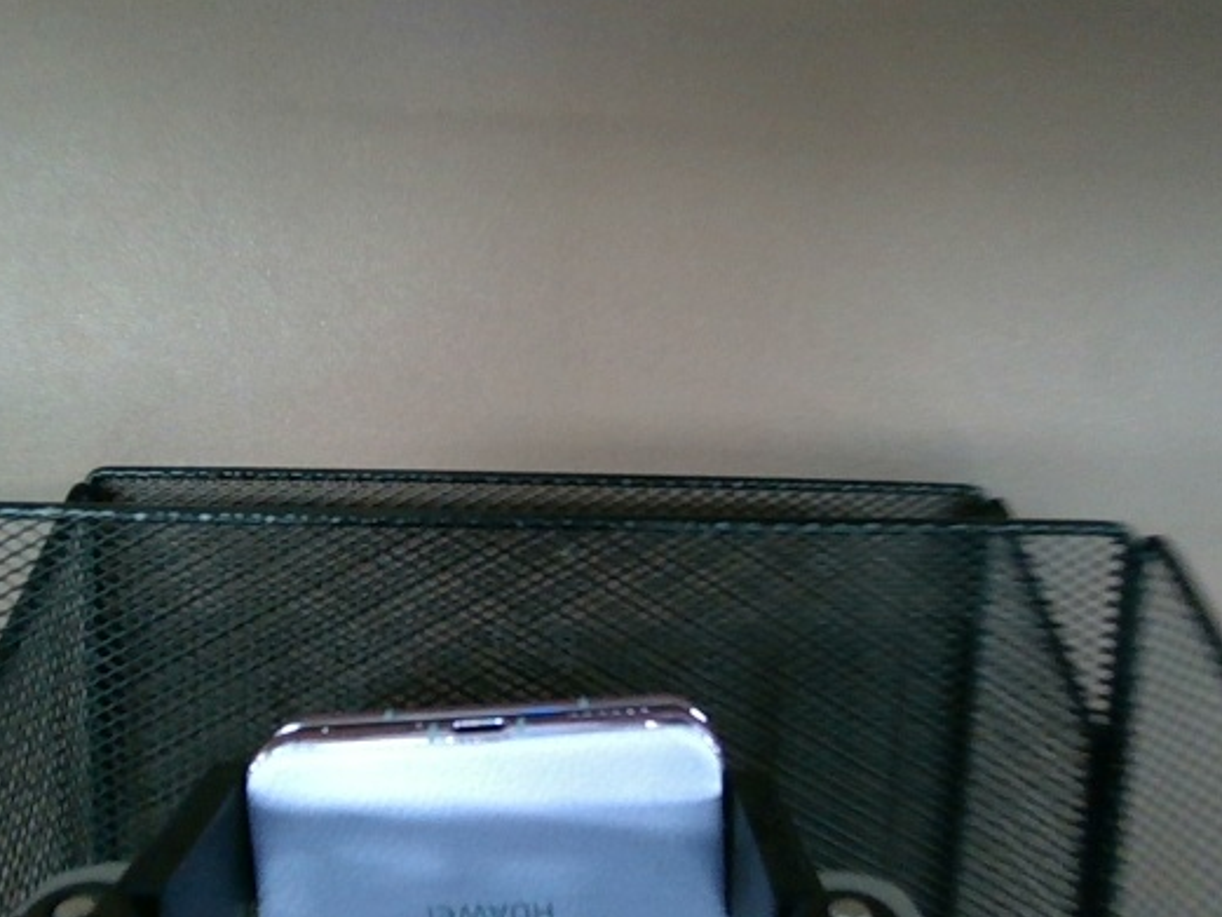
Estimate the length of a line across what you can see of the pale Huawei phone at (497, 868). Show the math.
Real size ≈ 7.3 cm
Opposite edges: (254, 868), (725, 868)
Size in the image = 725 - 254 = 471 px
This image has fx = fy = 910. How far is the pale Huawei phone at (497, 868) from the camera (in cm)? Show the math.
Distance from the camera = focal length × real size / size in the image = 910 × 7.3 / 471 = 14.1 cm
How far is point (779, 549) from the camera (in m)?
0.251
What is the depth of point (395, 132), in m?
0.237
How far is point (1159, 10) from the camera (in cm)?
24.8
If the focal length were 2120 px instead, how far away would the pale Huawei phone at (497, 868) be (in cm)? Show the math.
Distance from the camera = focal length × real size / size in the image = 2120 × 7.3 / 471 = 32.9 cm
